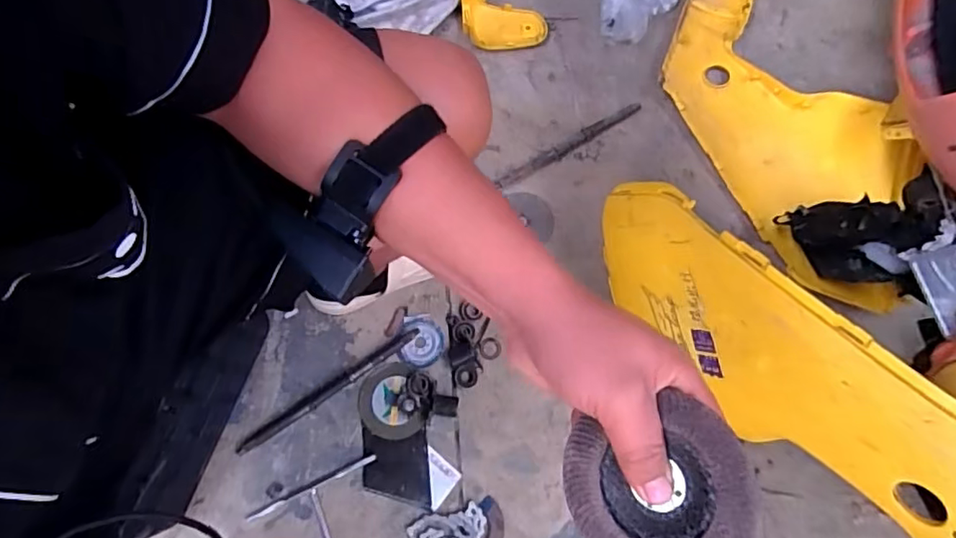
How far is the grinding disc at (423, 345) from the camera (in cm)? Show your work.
Edge pixels: (422, 315), (422, 369)
Real span ≈ 8.0 cm
Apparent span = 369 - 315 = 54 px
Focal length ≈ 570 px
Distance = focal length × real span / apparent span = 570 × 8.0 / 54 = 84.4 cm
